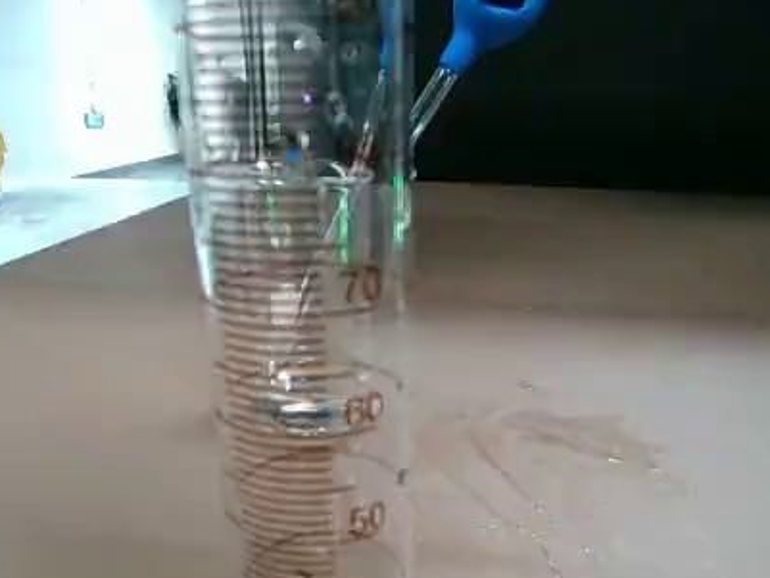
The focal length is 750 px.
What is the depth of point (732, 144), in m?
1.17
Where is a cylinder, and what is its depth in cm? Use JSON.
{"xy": [294, 56], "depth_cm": 8.6}
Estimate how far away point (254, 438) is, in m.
0.10
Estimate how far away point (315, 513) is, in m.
0.11
